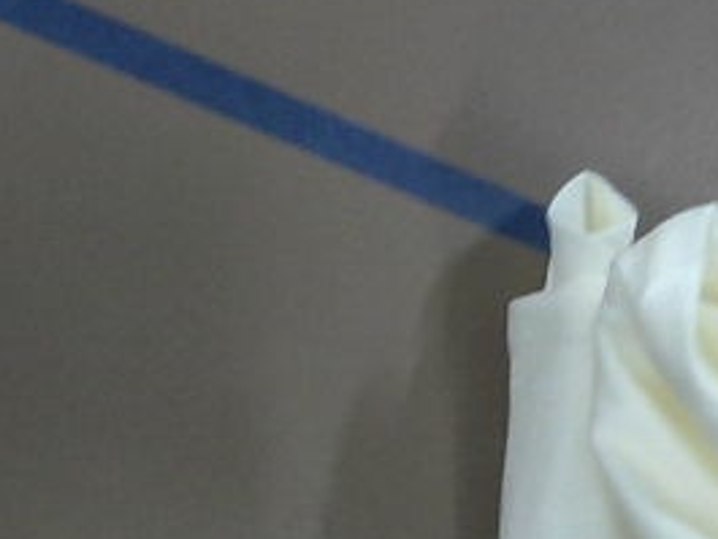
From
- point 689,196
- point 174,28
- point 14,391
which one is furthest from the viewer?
point 689,196

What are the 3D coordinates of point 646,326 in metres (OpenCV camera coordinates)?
(0.056, 0.011, 0.245)

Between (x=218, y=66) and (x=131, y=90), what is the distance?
0.018 m

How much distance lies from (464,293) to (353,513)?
0.157ft

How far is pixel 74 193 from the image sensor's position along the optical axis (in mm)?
238

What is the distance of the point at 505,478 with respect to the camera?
0.247m

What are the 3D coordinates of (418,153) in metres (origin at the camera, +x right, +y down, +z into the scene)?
(0.012, -0.024, 0.257)

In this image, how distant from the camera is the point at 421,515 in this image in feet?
0.792

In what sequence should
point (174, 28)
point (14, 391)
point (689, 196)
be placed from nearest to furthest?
point (14, 391), point (174, 28), point (689, 196)

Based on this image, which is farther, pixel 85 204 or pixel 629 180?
pixel 629 180

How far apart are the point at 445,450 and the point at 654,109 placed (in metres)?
0.090

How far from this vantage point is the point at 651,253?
0.832ft

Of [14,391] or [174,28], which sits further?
[174,28]

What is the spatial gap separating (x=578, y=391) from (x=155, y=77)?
0.102 m

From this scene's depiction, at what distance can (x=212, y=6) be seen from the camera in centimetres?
25.3

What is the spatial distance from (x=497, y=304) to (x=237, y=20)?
0.078 m

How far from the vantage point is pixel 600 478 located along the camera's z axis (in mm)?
239

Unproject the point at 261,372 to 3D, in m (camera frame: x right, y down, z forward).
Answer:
(-0.018, 0.019, 0.240)

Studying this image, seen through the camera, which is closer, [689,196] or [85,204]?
[85,204]

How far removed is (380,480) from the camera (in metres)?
0.241

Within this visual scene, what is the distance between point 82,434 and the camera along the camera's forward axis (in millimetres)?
230

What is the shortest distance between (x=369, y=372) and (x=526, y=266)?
0.040 meters

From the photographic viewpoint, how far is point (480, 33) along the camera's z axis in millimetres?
267
